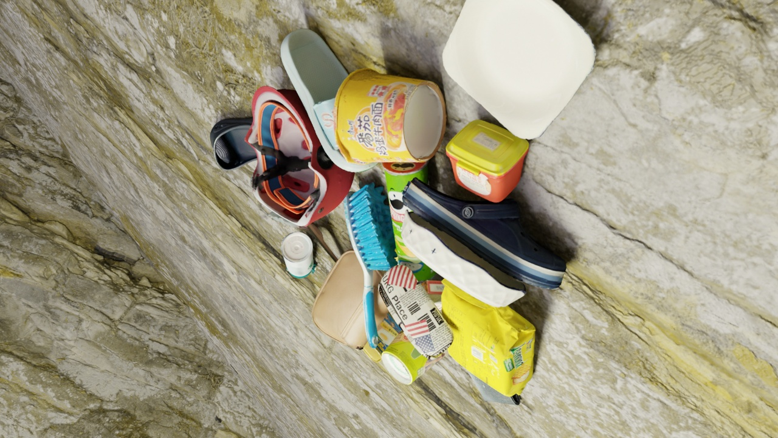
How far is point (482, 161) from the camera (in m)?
0.69
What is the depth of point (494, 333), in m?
0.90
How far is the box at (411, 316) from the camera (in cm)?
93.5
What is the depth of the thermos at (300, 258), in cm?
127.5
